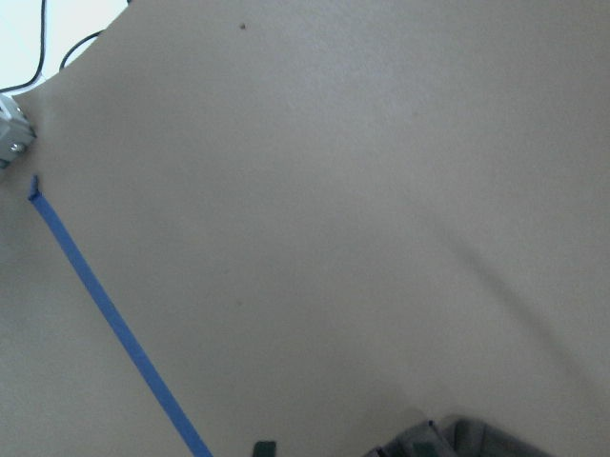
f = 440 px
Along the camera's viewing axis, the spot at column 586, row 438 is 21.5 cm out.
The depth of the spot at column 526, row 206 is 23.3 cm.
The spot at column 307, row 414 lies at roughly 24.9 cm from the camera.
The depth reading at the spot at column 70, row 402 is 28.7 cm.
